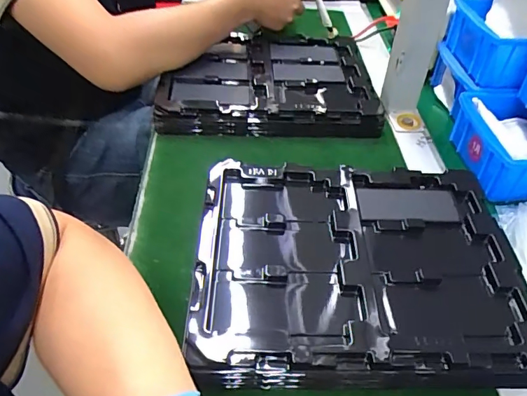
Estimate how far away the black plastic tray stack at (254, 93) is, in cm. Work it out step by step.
Edge pixels: (154, 100), (381, 104)
Physical size ≈ 31.8 cm
Size in pixels = sqrt((381 - 154)^2 + (104 - 100)^2) = 227 px
Focal length ≈ 440 px
Distance = focal length * physical size / size in pixels = 440 * 31.8 / 227 = 61.6 cm
